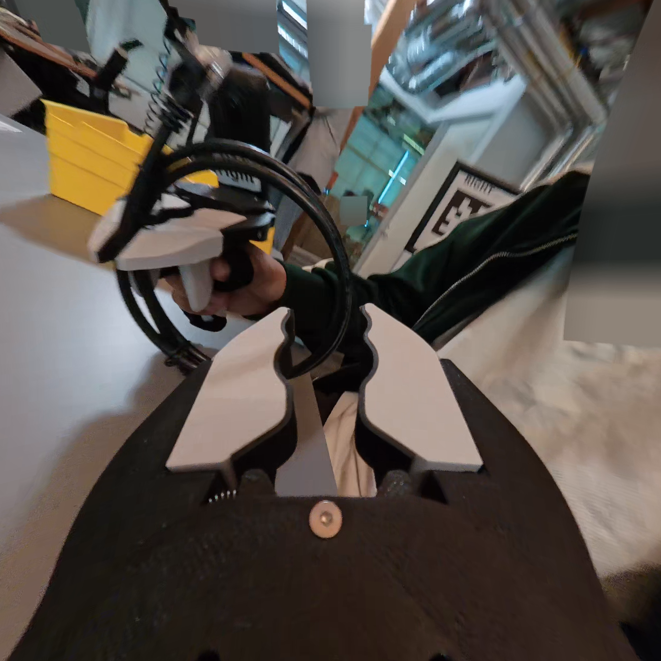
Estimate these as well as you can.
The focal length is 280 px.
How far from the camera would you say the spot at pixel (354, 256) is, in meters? 4.655 m
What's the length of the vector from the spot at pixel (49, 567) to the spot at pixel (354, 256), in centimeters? 476.1 cm
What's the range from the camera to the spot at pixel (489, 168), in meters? 2.775 m
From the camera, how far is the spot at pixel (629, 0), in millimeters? 1835 mm
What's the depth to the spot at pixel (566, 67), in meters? 2.007 m
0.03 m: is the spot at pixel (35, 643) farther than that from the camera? yes
